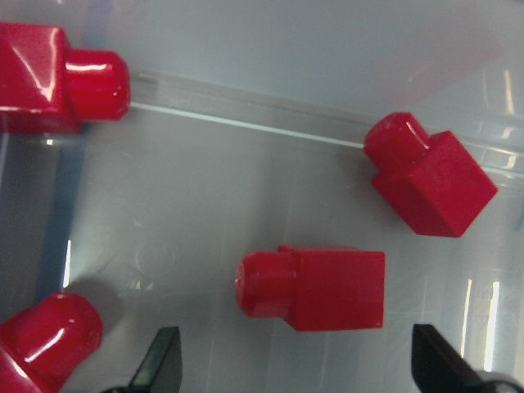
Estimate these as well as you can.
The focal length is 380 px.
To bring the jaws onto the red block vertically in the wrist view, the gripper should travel 0.025 meters up.
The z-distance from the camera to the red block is 0.145 meters.
